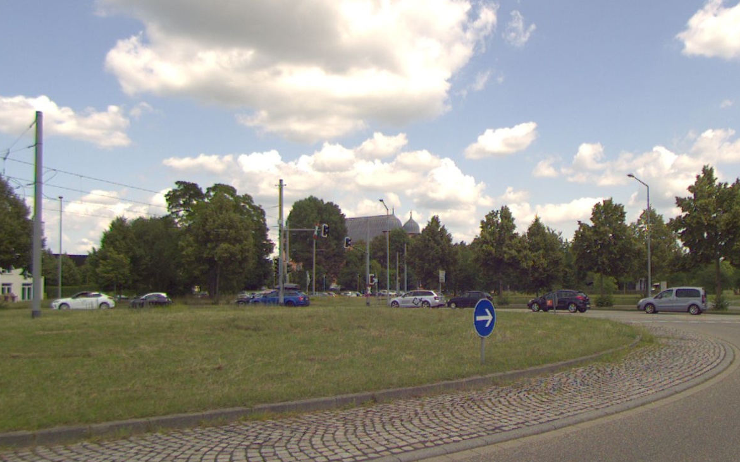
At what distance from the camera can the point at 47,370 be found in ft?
27.8

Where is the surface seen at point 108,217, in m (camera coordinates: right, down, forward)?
(-29.35, -1.35, 73.03)

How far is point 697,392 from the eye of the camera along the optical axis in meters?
7.71

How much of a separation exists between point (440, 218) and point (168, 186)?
101ft

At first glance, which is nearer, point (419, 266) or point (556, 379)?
point (556, 379)

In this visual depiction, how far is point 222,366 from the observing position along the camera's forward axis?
28.7 feet

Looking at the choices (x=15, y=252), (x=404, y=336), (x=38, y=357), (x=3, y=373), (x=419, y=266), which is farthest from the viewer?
(x=419, y=266)

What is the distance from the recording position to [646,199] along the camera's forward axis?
58.9 m

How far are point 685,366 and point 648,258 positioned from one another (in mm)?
50303

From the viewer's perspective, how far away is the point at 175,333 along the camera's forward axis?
13497mm

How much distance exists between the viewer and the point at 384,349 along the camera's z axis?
10.5 metres

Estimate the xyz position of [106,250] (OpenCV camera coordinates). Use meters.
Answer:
(-26.15, 1.96, 64.48)

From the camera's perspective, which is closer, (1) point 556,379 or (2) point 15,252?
(1) point 556,379

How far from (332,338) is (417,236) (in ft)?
193

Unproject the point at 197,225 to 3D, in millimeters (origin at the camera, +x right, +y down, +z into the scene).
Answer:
(-17580, -429, 65677)

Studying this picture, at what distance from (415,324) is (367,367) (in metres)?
7.12

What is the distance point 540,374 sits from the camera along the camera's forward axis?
28.6ft

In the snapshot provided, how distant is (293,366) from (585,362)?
188 inches

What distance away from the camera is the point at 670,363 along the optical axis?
9.85m

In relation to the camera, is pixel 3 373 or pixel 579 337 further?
pixel 579 337

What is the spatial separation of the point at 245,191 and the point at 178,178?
8.17m

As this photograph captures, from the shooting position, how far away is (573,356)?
10.3 m

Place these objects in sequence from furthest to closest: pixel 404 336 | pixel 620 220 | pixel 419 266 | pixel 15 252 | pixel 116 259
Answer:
pixel 419 266, pixel 116 259, pixel 15 252, pixel 620 220, pixel 404 336
